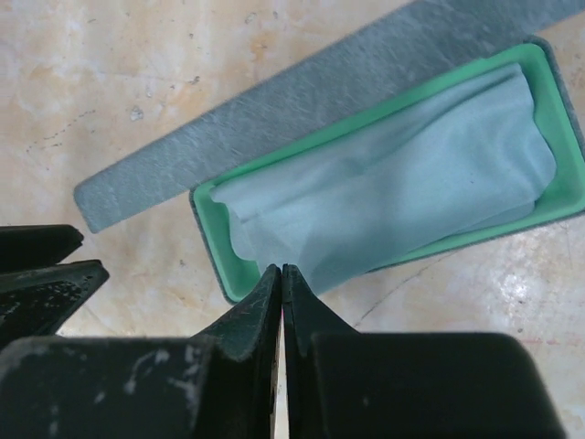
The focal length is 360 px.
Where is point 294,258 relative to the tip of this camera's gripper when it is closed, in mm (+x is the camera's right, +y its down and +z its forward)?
(5, -3, 28)

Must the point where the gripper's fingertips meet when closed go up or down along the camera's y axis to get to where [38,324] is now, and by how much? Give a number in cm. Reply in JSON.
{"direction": "down", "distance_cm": 2.3}

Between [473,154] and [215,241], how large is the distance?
0.125 meters

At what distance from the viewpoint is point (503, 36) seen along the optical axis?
7.2 centimetres

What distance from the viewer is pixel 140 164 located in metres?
0.105

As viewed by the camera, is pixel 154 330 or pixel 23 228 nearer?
pixel 23 228

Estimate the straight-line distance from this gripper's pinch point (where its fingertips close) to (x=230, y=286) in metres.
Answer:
0.044

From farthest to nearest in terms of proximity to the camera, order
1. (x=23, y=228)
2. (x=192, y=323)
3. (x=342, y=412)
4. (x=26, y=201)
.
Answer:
(x=26, y=201) → (x=192, y=323) → (x=23, y=228) → (x=342, y=412)

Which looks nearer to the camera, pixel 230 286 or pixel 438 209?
pixel 438 209

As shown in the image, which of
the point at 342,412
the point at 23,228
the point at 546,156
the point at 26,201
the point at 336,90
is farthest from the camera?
the point at 26,201

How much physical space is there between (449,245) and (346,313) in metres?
0.062

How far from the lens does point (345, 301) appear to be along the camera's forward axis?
0.178 metres

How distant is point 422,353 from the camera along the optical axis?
0.033m

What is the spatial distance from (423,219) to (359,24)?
91 millimetres

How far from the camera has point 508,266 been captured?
150mm

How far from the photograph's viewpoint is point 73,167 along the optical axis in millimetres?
228

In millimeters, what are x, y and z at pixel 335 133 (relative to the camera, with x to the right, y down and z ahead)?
(18, -38, 153)

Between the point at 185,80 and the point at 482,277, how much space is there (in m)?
0.176

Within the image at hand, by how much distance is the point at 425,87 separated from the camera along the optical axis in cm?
13.7

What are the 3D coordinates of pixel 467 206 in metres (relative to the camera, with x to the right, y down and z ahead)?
(0.073, -0.007, 0.149)

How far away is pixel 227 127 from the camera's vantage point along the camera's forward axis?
0.094 m

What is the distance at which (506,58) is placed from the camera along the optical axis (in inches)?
5.10

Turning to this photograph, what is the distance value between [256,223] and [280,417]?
4.40 inches

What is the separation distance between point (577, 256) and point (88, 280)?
0.208m

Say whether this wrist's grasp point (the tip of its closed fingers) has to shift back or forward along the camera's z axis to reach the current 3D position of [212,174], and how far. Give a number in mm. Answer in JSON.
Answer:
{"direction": "back", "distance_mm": 50}

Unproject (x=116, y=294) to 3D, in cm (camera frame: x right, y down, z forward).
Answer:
(-11.4, 4.6, 23.1)

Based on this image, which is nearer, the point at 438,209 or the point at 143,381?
the point at 143,381
